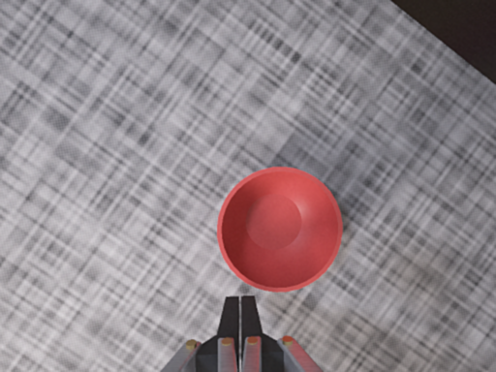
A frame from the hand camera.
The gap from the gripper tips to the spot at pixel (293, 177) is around 9.3 cm.
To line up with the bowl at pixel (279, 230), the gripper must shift right.
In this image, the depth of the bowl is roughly 20.1 cm.
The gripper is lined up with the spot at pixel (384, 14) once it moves 11.4 cm right and 21.0 cm up.
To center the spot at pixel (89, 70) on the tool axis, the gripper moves 11.5 cm left and 16.3 cm up.
